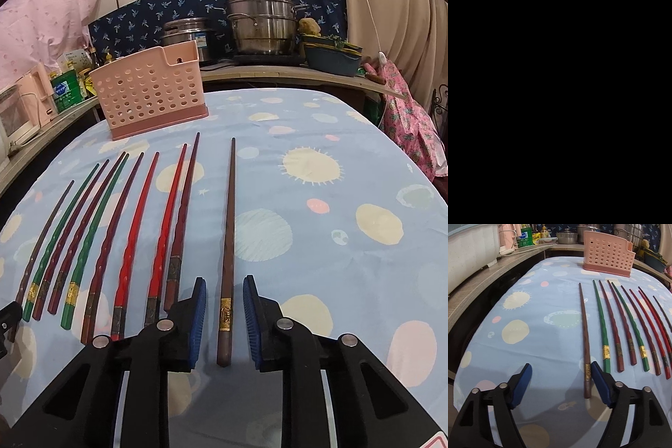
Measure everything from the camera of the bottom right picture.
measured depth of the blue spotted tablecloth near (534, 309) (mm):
185
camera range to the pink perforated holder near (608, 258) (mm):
253
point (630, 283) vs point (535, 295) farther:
point (630, 283)
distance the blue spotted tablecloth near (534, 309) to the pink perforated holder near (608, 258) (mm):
300
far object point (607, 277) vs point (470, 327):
point (470, 327)
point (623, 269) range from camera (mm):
274
